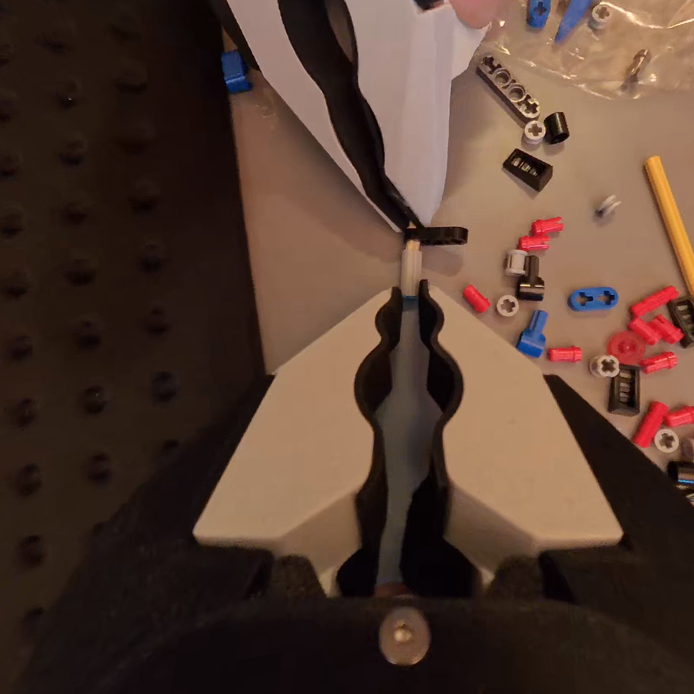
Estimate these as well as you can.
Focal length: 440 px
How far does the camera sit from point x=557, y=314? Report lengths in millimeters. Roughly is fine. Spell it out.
one hundred forty-two millimetres
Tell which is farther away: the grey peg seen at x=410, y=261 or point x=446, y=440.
the grey peg seen at x=410, y=261
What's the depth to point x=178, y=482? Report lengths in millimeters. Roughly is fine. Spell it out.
seventy-six millimetres
